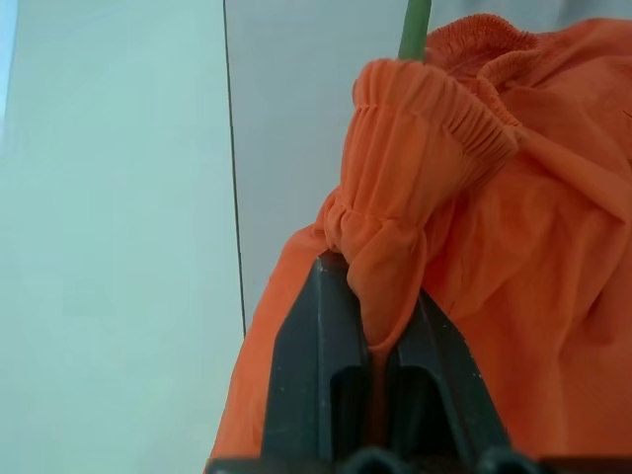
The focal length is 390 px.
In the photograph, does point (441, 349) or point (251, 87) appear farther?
point (251, 87)

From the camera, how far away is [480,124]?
0.069m

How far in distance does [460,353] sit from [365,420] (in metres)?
0.019

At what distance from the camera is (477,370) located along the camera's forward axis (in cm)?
6.3

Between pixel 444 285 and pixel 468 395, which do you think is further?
pixel 444 285

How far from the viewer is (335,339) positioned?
63mm

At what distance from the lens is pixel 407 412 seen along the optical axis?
64 millimetres

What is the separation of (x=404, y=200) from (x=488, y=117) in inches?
0.87

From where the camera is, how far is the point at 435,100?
65 mm

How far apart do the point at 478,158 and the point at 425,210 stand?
1.6cm

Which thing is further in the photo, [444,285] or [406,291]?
[444,285]

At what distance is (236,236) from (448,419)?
1.013ft

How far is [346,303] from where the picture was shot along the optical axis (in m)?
0.068

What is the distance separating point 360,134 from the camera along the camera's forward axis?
0.069 meters

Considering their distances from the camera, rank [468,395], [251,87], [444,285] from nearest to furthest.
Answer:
[468,395] < [444,285] < [251,87]

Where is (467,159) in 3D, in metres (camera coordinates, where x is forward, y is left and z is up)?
(0.072, -0.028, 0.015)

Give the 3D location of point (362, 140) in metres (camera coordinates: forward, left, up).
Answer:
(0.068, -0.008, 0.017)

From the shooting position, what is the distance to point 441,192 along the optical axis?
0.069 metres

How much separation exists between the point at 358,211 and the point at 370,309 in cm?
1.7

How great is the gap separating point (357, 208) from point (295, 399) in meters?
0.033

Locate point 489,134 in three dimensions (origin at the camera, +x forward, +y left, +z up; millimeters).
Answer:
(70, -32, 19)

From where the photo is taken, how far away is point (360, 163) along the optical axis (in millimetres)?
69

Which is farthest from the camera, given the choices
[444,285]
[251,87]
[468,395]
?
[251,87]
